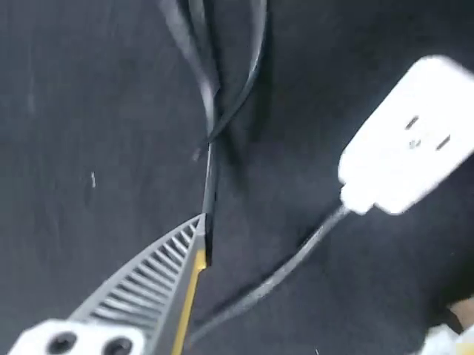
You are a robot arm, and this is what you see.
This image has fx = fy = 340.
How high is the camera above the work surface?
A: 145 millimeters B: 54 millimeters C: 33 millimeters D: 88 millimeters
A
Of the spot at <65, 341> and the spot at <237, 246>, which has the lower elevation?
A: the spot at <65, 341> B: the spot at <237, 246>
B
